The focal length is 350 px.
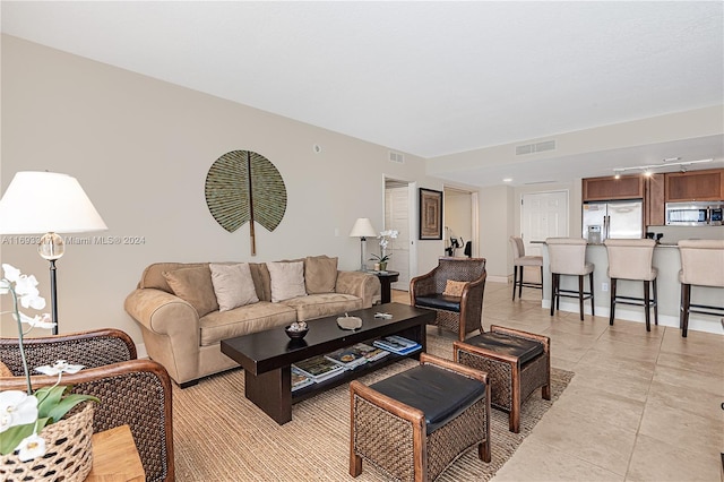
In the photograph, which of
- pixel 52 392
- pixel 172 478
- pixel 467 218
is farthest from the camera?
pixel 467 218

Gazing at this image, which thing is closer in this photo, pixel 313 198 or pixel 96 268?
pixel 96 268

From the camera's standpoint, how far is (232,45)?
2.69 m

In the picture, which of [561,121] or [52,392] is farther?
[561,121]

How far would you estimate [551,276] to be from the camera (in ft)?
16.3

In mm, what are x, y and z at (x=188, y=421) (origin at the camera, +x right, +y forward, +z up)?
(-1092, 2189, -1135)

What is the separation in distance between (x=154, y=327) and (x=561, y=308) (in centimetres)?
508

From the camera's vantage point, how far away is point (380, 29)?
247 cm

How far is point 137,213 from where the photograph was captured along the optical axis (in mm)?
3215

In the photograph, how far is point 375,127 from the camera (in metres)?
4.75

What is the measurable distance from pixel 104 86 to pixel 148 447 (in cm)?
302

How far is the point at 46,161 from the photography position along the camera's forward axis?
9.06ft

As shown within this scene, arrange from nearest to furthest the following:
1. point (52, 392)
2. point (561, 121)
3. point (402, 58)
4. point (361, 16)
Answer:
point (52, 392) < point (361, 16) < point (402, 58) < point (561, 121)

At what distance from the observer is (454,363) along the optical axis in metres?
1.94

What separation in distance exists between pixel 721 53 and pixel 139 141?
4995mm

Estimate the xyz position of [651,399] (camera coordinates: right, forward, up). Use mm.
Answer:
(1989, 2395, -1094)

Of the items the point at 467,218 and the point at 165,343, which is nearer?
the point at 165,343

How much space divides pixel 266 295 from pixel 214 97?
7.19ft

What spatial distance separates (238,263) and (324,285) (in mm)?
1007

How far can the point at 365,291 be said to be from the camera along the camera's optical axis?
156 inches

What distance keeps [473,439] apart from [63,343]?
2.10 metres

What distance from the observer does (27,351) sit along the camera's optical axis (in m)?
1.66

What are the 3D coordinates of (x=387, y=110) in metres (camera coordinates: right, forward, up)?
(0.30, 4.11, 1.54)
